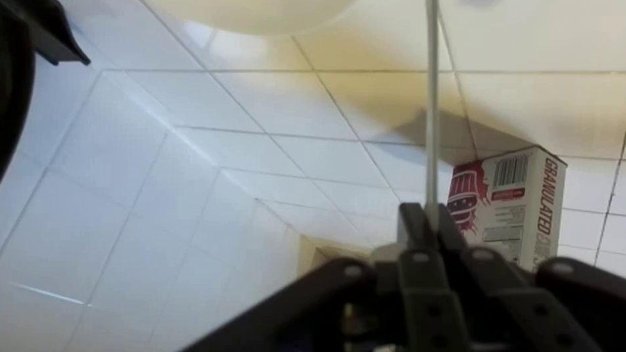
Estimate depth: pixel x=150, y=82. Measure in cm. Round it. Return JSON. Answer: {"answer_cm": 51}
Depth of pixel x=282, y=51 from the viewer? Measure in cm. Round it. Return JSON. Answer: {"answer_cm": 38}
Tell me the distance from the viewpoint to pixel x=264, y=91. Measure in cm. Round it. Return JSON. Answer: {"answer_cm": 45}
